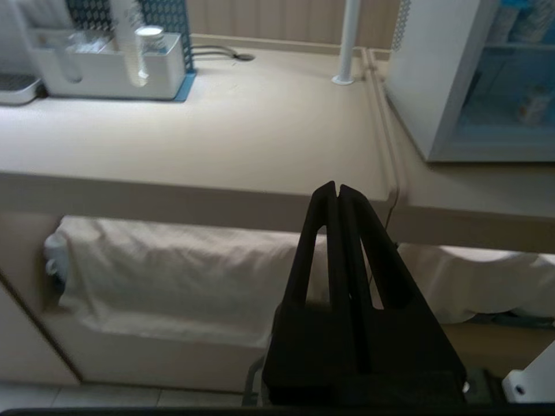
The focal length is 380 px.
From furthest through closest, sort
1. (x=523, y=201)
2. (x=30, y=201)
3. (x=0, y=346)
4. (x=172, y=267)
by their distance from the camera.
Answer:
(x=0, y=346), (x=172, y=267), (x=30, y=201), (x=523, y=201)

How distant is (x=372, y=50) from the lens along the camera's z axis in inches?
44.07

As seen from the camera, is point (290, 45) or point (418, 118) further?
point (290, 45)

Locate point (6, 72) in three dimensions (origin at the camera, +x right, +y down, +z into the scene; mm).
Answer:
(-609, -305, 890)

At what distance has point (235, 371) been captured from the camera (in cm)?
110.7

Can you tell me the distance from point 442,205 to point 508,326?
61.0cm

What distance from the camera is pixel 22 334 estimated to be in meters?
1.03

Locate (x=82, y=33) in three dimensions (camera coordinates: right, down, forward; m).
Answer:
(-0.406, -0.365, 0.818)

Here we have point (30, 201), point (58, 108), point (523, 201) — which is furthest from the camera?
point (58, 108)

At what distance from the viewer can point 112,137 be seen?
29.33 inches

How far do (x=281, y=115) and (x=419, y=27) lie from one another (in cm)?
32.6

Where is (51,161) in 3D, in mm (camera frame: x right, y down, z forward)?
(-395, -81, 685)

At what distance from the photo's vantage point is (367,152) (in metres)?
0.72

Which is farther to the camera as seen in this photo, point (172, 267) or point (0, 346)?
point (0, 346)

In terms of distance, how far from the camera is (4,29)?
82.5 cm

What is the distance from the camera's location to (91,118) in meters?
0.80

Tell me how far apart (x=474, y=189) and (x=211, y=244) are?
2.027ft

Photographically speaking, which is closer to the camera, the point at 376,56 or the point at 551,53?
the point at 551,53

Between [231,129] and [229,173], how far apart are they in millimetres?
152

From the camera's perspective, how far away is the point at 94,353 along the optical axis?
1105 millimetres

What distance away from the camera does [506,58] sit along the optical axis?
0.78m

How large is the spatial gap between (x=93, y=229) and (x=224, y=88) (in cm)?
48.9

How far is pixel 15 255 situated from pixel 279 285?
619mm
